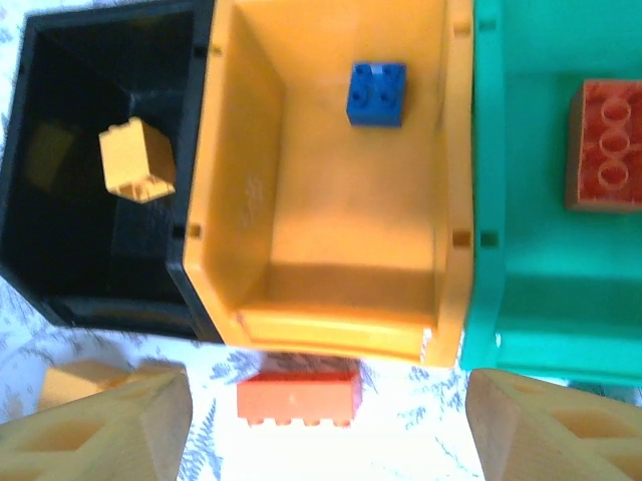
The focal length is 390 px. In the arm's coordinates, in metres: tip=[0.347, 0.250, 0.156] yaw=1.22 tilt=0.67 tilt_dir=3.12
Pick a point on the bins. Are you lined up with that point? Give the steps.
Bins: at (456, 200)
Spot straight below the gripper: (379, 350)
Gap right in the image ≈ 0.038 m
Gap up in the image ≈ 0.060 m
Image right, in the arm's axes = (cos(yaw), sin(yaw)) = (cos(1.22), sin(1.22)) = (0.344, 0.939)
Image up, in the arm's axes = (-sin(yaw), cos(yaw)) = (-0.939, 0.344)
Move = gap right * image right + gap up * image up = 0.038 * (0.344, 0.939) + 0.060 * (-0.939, 0.344) = (-0.043, 0.056) m
Goal = tip + move = (0.347, 0.250) + (-0.043, 0.056) = (0.304, 0.306) m
Distance to move = sqrt((-0.043)^2 + 0.056^2) = 0.071 m
Lined up (within 0.02 m)? 0.071 >= 0.02, so no
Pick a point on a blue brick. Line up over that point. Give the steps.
Blue brick: at (376, 93)
Spot straight below the gripper: (379, 350)
Gap right in the image ≈ 0.004 m
Gap up in the image ≈ 0.141 m
Image right, in the arm's axes = (cos(yaw), sin(yaw)) = (cos(1.22), sin(1.22)) = (0.344, 0.939)
Image up, in the arm's axes = (-sin(yaw), cos(yaw)) = (-0.939, 0.344)
Move = gap right * image right + gap up * image up = 0.004 * (0.344, 0.939) + 0.141 * (-0.939, 0.344) = (-0.131, 0.052) m
Goal = tip + move = (0.347, 0.250) + (-0.131, 0.052) = (0.216, 0.302) m
Distance to move = sqrt((-0.131)^2 + 0.052^2) = 0.141 m
Lined up before the move (within 0.02 m)? 0.141 >= 0.02, so no
